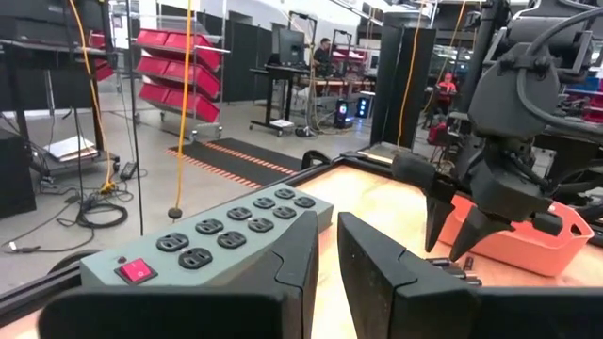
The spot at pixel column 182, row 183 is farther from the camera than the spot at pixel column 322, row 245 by 2.10 meters.
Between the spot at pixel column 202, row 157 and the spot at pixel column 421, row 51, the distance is 2.65 meters.
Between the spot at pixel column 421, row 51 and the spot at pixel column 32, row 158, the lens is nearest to the spot at pixel column 32, row 158.
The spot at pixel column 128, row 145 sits 3.22 meters from the camera.
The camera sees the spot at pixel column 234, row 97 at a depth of 5.15 meters.
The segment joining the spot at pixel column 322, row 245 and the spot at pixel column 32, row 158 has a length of 2.73 meters.
